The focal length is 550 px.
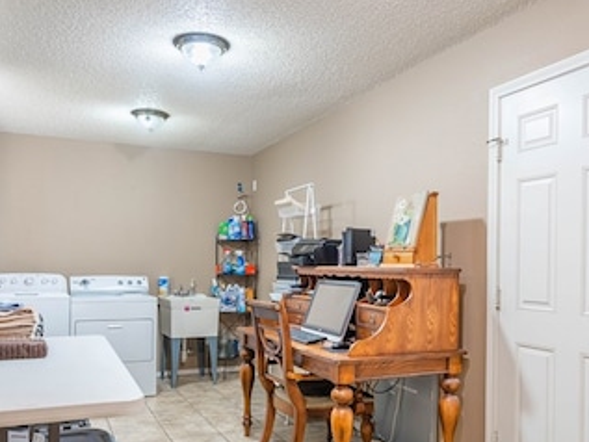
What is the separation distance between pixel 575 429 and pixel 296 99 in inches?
108

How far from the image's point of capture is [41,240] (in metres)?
5.09

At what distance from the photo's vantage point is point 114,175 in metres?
5.39

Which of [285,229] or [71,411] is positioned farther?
[285,229]

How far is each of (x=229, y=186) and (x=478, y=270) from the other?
11.7ft

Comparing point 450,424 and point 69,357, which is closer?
point 69,357

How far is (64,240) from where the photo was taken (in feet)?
16.9

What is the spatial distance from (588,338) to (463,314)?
716 millimetres

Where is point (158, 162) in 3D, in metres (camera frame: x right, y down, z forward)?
(-1.37, -0.57, 5.57)

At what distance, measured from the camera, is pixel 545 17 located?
2.47m

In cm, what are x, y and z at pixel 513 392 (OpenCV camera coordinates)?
(101, 80, 248)

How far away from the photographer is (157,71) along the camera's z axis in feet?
11.3

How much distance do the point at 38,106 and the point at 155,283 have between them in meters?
2.04

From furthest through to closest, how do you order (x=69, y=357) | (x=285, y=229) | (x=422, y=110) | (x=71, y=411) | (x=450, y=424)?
(x=285, y=229) > (x=422, y=110) > (x=450, y=424) > (x=69, y=357) > (x=71, y=411)

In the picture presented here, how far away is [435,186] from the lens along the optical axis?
3.04m

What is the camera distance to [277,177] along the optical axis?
5.25 m

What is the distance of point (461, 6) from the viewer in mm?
2578

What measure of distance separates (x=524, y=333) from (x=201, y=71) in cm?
237

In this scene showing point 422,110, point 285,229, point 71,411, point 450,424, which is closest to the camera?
point 71,411

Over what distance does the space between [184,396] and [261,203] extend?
207 cm

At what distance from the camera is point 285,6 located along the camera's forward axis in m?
2.60

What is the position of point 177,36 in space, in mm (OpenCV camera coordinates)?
(-612, -956, 2942)
